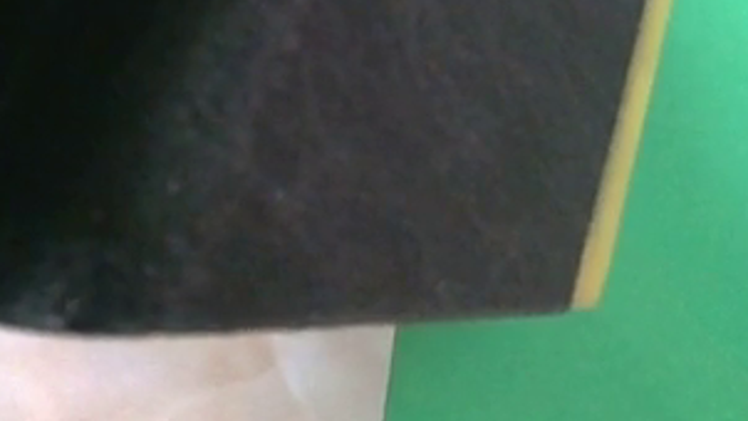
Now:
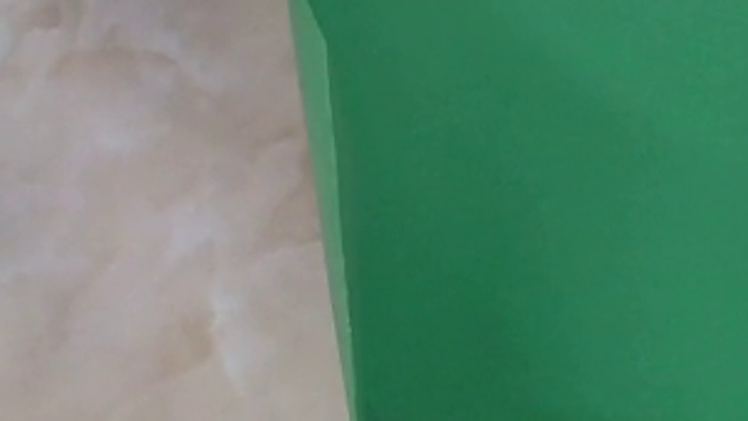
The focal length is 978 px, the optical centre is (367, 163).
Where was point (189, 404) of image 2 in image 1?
[245, 415]
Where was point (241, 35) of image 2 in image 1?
hidden
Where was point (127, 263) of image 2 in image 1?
hidden
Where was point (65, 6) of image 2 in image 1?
out of view
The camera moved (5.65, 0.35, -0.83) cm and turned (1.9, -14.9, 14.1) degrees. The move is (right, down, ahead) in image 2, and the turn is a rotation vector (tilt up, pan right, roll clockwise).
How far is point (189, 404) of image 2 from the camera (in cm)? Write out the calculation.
In image 1: (245, 415)
Lens distortion: small
Without the rotation = (245, 415) rotated by (-1.9, 14.9, -14.1) degrees = (569, 443)
Parallax in x = 569 - 189 = 380 px
Pixels from centre = 569 - 367 = 202 px
Depth = (focal length * move right - pixels from centre * move ahead) / parallax = (978 * 5.65 - 202 * (-0.83)) / 380 = (5525.7 - (-167.66)) / 380 = 5693.36 / 380 = 15.0 cm
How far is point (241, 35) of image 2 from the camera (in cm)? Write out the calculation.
In image 1: hidden, so can't triangulate
Depth by eye: about 20.0 cm
